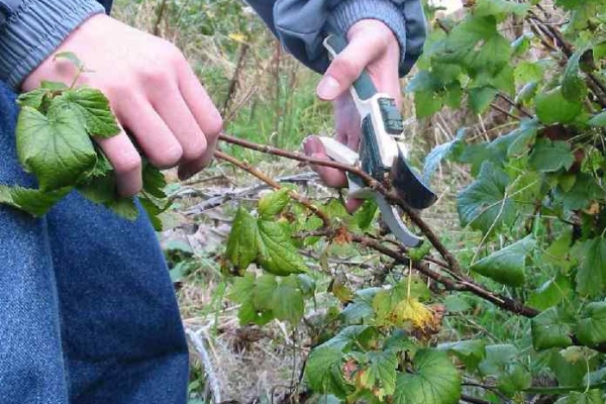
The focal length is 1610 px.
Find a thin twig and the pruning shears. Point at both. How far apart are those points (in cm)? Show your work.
Thin twig: pixel (275, 185), depth ≈ 136.0 cm
Pruning shears: pixel (379, 152), depth ≈ 134.4 cm
Offset in the image plane ≈ 9.2 cm
Depth offset = 136.0 − 134.4 = 1.6 cm
Total distance = √(offset in the image plane² + depth offset²) = √(9.2² + 1.6²) = 9.3 cm
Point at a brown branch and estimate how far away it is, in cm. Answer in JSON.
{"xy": [367, 180], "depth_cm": 133.0}
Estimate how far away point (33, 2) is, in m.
1.180
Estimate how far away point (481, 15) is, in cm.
154.1
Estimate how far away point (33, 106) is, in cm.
113.2
